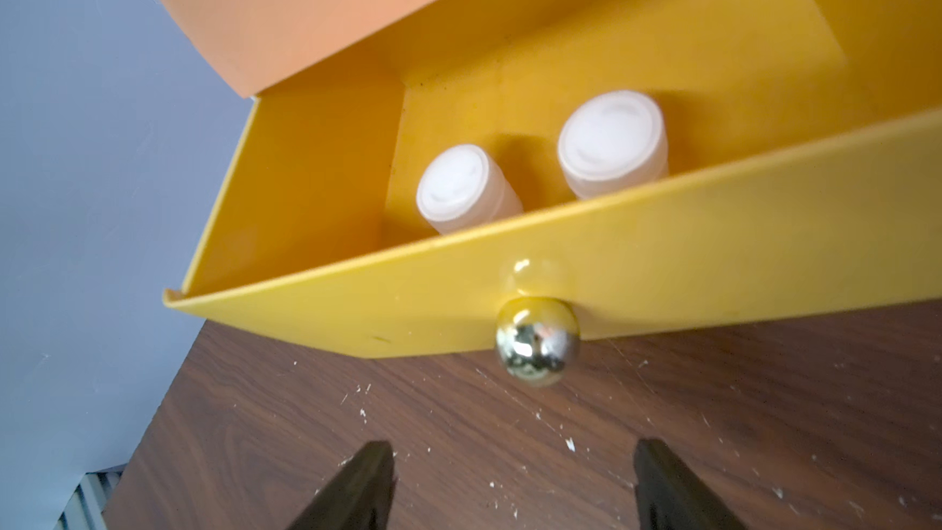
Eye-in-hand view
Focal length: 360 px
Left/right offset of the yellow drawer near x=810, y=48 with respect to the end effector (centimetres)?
10.7 cm right.
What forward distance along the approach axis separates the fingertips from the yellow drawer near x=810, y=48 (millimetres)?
About 79 mm.
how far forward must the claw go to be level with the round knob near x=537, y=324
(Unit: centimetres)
About 1.0 cm.
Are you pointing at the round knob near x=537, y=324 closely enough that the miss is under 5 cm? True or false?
True.
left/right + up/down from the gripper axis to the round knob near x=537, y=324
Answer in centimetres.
1.0 cm right / 3.4 cm up.
